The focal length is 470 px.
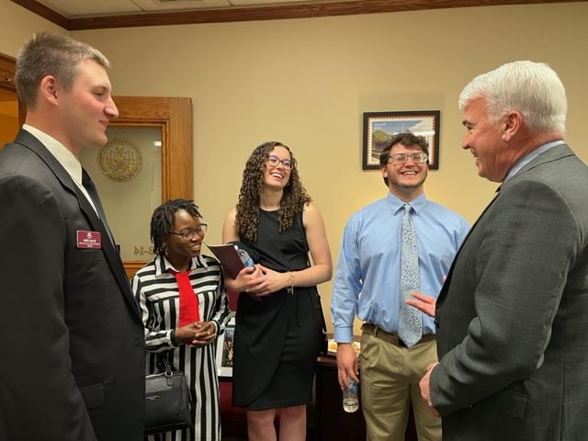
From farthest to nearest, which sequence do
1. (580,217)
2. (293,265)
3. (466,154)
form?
(466,154)
(293,265)
(580,217)

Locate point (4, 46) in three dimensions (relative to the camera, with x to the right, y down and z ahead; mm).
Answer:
(-1702, -1022, 2756)

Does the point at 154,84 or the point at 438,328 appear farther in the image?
the point at 154,84

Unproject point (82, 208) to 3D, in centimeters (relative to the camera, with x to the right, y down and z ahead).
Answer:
(-50, -3, 110)

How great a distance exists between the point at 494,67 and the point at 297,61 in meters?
1.25

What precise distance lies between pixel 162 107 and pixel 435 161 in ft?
5.98

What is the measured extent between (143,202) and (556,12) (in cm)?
293

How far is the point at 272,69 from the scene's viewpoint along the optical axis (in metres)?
3.15

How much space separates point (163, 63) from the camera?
3254 mm

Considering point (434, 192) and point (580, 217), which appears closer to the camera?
point (580, 217)

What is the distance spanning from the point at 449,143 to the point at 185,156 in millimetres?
1736

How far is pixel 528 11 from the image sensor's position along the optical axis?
286 centimetres

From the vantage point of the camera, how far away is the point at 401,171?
77.4 inches

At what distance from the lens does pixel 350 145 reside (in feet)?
10.1

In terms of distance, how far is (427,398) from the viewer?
1127mm

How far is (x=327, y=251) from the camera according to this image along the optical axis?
2.10 m

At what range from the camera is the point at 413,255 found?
1.89m

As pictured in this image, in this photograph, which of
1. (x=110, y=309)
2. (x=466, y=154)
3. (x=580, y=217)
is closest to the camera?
(x=580, y=217)

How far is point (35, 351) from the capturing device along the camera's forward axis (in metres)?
0.94

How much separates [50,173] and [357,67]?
2385mm

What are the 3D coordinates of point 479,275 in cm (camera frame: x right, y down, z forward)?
(40, 12, 102)

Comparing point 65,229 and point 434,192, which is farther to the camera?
point 434,192

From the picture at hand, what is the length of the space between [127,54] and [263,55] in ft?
3.19
